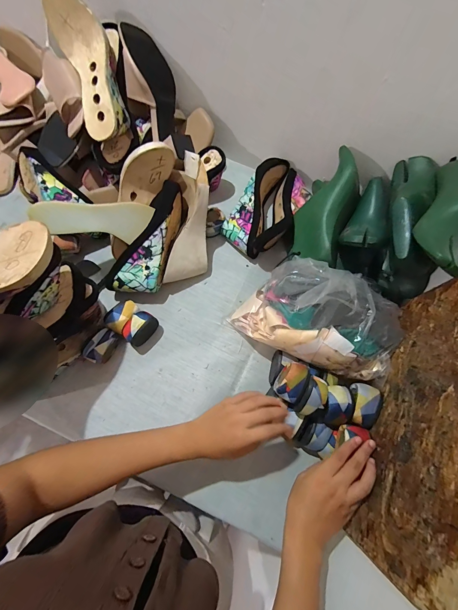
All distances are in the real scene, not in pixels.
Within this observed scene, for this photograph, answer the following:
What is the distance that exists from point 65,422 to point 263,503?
360mm

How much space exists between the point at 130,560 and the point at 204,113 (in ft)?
2.377

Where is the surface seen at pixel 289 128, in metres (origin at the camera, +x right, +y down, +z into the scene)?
(0.121, -0.354, 0.555)

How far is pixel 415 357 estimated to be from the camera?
39.9 cm

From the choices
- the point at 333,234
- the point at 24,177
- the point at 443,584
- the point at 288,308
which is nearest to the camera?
the point at 443,584

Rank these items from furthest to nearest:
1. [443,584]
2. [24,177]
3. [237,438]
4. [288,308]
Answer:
[24,177]
[288,308]
[237,438]
[443,584]

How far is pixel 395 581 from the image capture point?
0.909ft

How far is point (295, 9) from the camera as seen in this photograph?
0.416 meters

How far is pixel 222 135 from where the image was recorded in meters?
0.598

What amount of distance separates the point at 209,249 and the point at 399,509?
0.501 metres

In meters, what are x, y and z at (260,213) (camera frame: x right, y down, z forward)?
(0.064, -0.188, 0.571)

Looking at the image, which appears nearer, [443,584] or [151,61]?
[443,584]

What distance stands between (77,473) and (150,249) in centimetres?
35.1

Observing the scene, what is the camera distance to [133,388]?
0.504m

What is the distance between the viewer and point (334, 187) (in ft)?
1.644

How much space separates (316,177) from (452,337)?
42.7cm

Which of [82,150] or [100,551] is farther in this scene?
[82,150]

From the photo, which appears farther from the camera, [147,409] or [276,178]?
[276,178]

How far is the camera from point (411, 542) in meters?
0.276

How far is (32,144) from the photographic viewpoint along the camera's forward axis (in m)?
0.572

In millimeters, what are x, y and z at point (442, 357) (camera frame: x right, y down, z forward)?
(267, 66, 346)

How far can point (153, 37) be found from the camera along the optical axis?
0.501 m

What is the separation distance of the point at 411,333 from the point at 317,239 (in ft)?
0.702
